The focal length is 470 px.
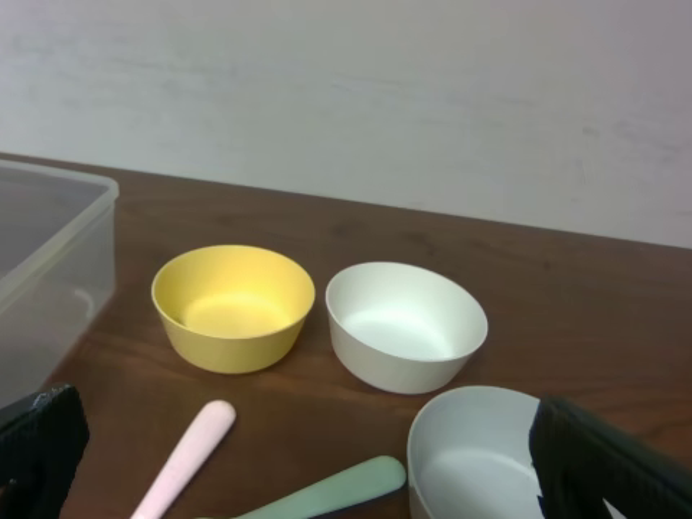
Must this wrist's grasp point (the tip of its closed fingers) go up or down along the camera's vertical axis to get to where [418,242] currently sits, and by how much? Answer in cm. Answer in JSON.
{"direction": "up", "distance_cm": 5.2}

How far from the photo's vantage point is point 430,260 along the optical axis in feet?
1.617

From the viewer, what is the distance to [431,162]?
1.789 feet

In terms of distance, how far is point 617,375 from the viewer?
39.3 centimetres

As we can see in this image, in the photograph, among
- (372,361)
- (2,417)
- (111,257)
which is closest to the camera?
(2,417)

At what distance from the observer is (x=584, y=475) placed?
0.081m

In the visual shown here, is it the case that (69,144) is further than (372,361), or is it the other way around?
(69,144)

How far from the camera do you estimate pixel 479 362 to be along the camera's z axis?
38.1 centimetres

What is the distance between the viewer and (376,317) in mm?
389

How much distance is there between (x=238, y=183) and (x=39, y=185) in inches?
10.37

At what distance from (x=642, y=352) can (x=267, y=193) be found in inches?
16.43

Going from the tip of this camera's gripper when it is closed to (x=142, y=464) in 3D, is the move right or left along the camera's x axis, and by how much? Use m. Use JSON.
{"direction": "left", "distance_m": 0.106}

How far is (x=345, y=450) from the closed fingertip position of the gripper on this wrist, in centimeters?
21.1

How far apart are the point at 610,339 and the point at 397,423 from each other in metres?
0.237

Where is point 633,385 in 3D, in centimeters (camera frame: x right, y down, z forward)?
(22.3, 9.8, 38.6)

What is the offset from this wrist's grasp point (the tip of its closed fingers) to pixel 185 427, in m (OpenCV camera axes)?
(-0.090, 0.070, 0.187)

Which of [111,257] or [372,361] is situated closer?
[372,361]

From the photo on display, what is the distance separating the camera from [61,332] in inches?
11.55

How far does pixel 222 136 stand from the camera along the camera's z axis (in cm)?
54.4

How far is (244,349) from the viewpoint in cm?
29.9

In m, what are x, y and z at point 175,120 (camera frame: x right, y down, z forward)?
(-0.203, -0.165, 0.537)

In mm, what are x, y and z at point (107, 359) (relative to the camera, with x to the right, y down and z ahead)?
(-169, 71, 315)

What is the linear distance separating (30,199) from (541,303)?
0.458 m

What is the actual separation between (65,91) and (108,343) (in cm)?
36.6

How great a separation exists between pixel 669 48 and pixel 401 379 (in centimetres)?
43.1

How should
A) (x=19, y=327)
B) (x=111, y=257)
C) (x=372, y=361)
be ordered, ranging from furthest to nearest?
(x=111, y=257)
(x=372, y=361)
(x=19, y=327)
